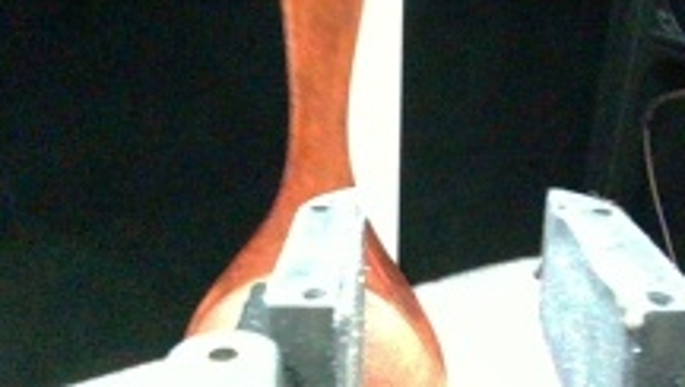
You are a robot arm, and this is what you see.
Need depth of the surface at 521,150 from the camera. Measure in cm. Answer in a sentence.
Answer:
In camera coordinates, the surface at 521,150 has a depth of 126 cm.
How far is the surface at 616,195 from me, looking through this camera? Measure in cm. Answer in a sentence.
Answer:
Relative to the camera, the surface at 616,195 sits at a depth of 129 cm.
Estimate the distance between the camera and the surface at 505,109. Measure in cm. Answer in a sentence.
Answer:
The distance between the lens and the surface at 505,109 is 121 cm.
